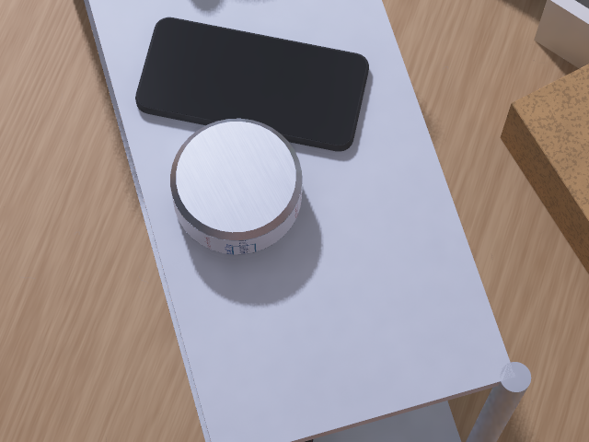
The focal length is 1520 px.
### Which would the camera see as farther away: pixel <583, 204> or the can at <236, 186>? Use a full sentence.
Of pixel <583, 204> and the can at <236, 186>, the one sitting further away is pixel <583, 204>.

### Measure the can at <236, 186> to the phone at <253, 82>, straight line. Use a full sentence.
The can at <236, 186> and the phone at <253, 82> sit about 9.1 cm from each other.

### Say the depth of the phone at <253, 82>. Use a full sentence.
The range from the camera to the phone at <253, 82> is 102.7 cm.

### What's the camera depth reading for pixel <575, 246>? Use a full sentence.
Pixel <575, 246> appears at a camera distance of 127.5 cm.

